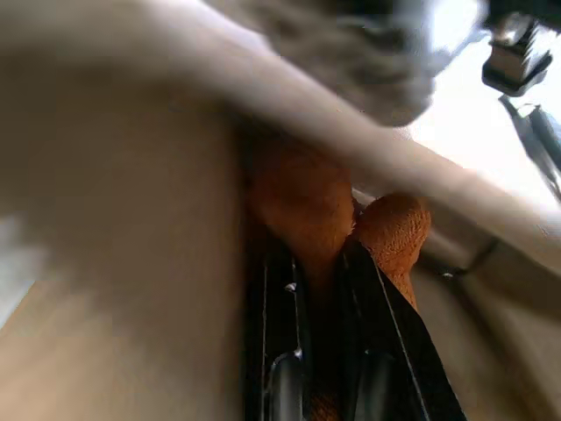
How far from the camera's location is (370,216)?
96 mm

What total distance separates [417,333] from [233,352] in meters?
0.036

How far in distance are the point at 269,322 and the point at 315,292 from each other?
0.055 feet

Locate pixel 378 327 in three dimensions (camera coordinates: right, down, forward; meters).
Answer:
(0.019, 0.022, 0.065)

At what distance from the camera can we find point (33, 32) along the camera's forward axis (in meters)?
0.102

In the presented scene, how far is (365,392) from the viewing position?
0.064 metres

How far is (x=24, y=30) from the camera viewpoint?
9.9cm

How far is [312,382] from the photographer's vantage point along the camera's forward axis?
66 millimetres

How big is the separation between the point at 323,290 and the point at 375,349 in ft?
0.068

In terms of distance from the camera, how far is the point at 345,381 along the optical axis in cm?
6.8

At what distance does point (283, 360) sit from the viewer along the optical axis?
62 millimetres

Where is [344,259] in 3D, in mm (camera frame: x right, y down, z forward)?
(16, 11, 81)

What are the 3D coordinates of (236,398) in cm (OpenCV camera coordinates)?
(-0.7, 3.4, 6.2)

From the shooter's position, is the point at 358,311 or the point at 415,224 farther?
the point at 415,224

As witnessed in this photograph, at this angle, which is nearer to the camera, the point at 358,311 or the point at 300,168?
the point at 358,311

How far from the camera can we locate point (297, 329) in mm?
66

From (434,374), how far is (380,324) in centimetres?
1.2

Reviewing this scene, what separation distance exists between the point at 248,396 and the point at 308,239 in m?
0.039

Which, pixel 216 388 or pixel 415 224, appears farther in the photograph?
pixel 415 224

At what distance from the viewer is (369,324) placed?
0.066 m
